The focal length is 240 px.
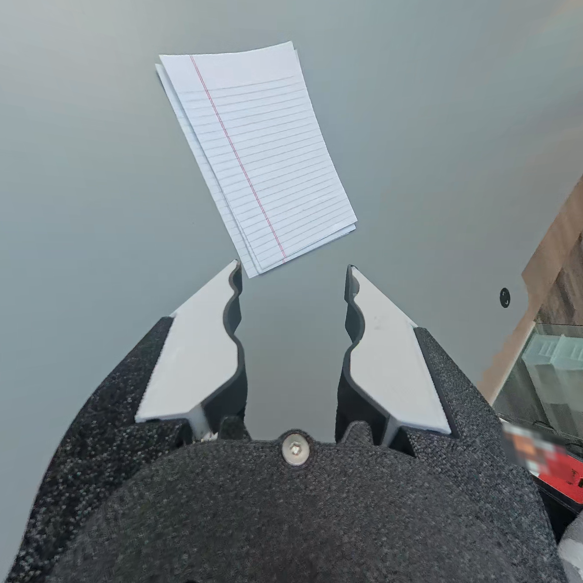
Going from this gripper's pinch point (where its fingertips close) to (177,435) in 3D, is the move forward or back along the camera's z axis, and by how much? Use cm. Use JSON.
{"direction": "back", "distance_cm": 9.5}

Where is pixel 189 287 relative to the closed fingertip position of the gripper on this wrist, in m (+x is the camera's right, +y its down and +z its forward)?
(-0.083, 0.011, 0.046)

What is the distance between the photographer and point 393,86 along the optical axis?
0.319 m

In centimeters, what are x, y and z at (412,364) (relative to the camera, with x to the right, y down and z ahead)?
(3.7, 2.3, 7.5)

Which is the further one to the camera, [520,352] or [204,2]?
[520,352]

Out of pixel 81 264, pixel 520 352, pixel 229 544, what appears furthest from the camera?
pixel 520 352

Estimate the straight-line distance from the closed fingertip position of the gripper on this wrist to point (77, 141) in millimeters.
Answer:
174

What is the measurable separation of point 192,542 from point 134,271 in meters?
0.183

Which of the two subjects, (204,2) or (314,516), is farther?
(204,2)

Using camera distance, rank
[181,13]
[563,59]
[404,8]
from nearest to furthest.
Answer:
[181,13] → [404,8] → [563,59]

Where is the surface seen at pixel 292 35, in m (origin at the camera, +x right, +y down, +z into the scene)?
(0.001, -0.263, 0.252)

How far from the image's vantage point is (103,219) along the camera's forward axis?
0.175 m

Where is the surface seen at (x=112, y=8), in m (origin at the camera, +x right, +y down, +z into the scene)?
(-0.133, -0.210, 0.182)

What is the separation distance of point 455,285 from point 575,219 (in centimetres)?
366.9

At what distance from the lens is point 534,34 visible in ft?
1.830

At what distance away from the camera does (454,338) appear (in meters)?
0.354

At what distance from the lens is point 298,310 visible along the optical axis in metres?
0.243

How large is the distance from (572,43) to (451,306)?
949mm

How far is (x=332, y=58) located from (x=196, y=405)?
36.5cm

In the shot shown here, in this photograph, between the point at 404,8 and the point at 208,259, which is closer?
the point at 208,259

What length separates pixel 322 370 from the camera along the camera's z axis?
0.828ft

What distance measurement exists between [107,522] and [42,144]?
0.738 feet

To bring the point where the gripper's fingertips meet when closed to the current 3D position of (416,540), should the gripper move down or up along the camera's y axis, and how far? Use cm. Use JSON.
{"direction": "down", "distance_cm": 5.5}

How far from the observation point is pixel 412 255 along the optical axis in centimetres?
32.1

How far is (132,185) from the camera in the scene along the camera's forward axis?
184mm

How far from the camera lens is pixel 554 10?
626mm

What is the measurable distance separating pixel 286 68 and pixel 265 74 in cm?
2.6
